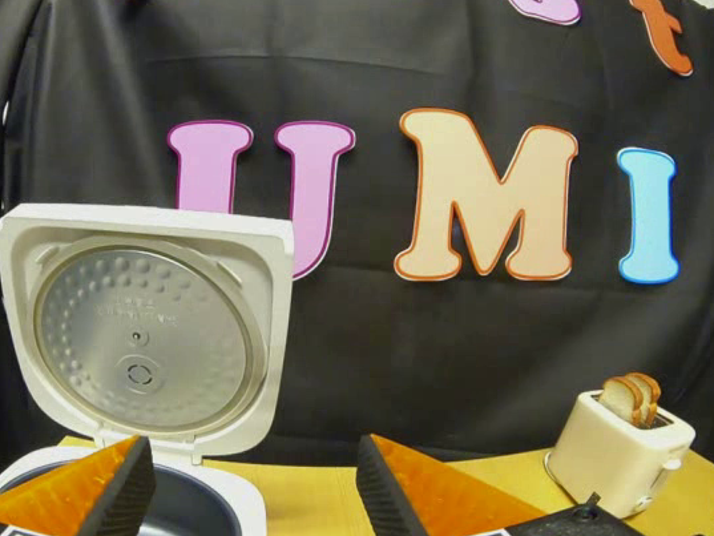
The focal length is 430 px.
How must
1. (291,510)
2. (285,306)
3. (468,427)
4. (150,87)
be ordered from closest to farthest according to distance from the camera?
(285,306), (291,510), (150,87), (468,427)

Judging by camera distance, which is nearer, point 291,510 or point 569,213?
point 291,510

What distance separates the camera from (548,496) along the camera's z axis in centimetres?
50.8

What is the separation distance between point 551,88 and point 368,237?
1.494 ft

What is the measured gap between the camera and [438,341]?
68.3cm

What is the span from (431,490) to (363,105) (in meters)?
0.629

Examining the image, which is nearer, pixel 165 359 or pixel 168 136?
pixel 165 359

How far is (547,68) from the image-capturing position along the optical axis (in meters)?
0.638

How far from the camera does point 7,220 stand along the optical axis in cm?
22.7

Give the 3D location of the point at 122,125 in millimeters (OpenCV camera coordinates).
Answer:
(-389, -280, 606)

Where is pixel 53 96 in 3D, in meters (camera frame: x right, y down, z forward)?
(-0.485, -0.328, 0.514)

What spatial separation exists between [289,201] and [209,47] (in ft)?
1.133

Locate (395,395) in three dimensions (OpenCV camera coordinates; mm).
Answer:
(73, 244, 692)

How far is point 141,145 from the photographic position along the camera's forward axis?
0.623 metres

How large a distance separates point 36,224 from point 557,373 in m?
0.803

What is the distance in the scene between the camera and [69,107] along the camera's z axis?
0.541 metres

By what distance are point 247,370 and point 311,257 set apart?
36.0 cm

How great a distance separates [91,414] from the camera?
304 mm

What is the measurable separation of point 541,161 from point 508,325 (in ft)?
1.022

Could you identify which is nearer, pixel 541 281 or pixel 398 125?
pixel 398 125

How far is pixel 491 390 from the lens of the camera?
0.702m

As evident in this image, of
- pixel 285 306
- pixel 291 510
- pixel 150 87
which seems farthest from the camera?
pixel 150 87

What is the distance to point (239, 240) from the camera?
25.9cm
